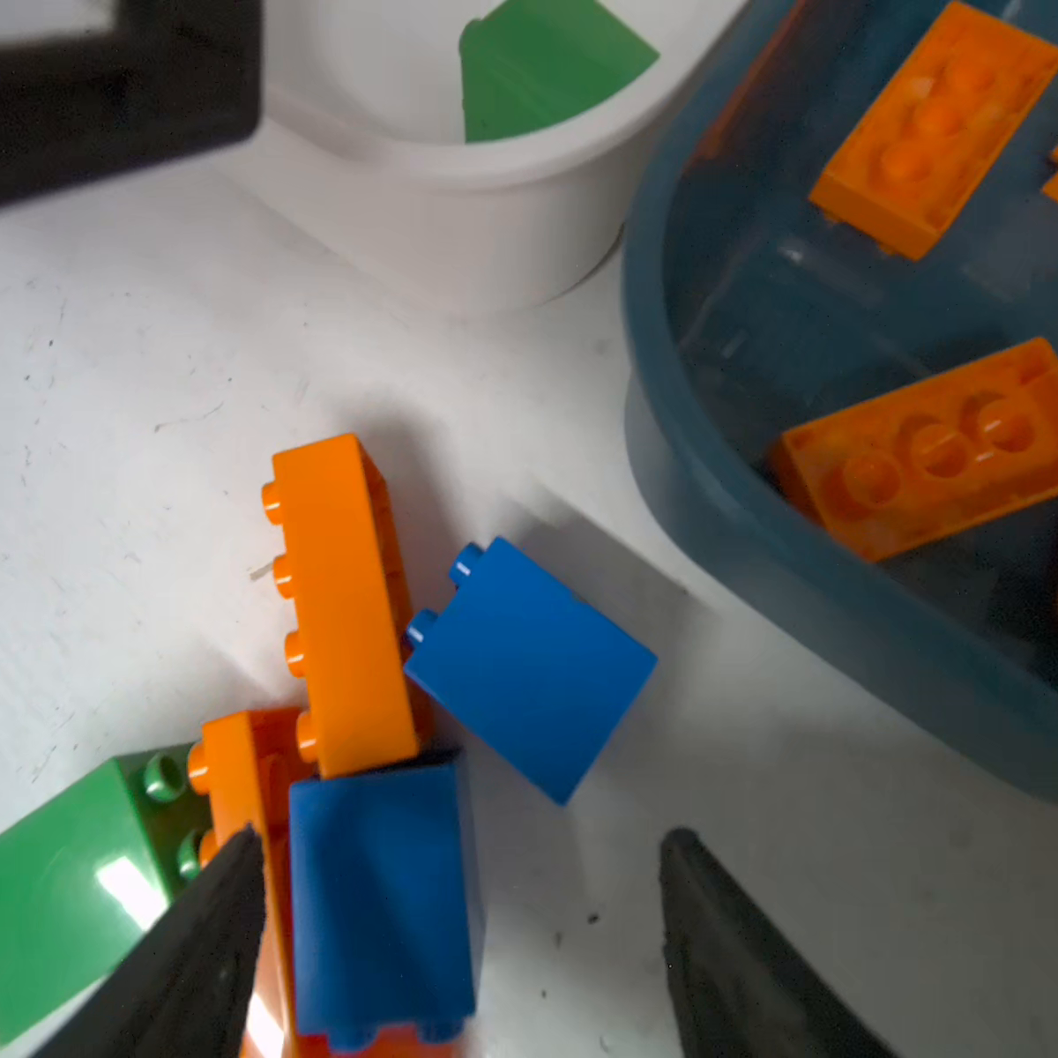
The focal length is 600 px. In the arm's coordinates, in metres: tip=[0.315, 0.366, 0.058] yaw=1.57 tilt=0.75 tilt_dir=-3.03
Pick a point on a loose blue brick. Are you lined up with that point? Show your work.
Loose blue brick: pixel (381, 889)
Going straight down, the gripper lands at: (466, 839)
Error right in the picture: about -0.015 m
Error up in the picture: about -0.008 m
Picture right, in the arm's axes = (cos(yaw), sin(yaw)) = (cos(1.57), sin(1.57)) = (0.001, 1.000)
Picture up, in the arm's axes = (-sin(yaw), cos(yaw)) = (-1.000, 0.001)
Move = error right * picture right + error up * picture up = -0.015 * (0.001, 1.000) + (-0.008) * (-1.000, 0.001) = (0.008, -0.015) m
New position = tip + move = (0.315, 0.366) + (0.008, -0.015) = (0.323, 0.351) m
Length of the move = sqrt(0.008^2 + (-0.015)^2) = 0.017 m
Lined up (within 0.02 m)? 0.017 < 0.02, so yes
